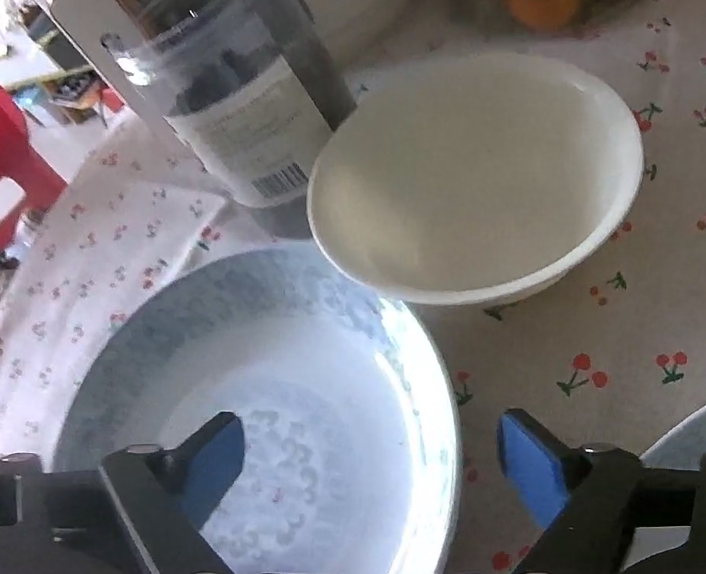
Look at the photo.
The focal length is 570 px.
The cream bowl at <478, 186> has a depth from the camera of 233mm.
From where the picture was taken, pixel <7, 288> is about 365mm away.
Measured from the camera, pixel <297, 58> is 200mm away.
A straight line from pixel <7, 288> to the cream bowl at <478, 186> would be 339mm long.
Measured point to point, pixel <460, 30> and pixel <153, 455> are 280mm apart.
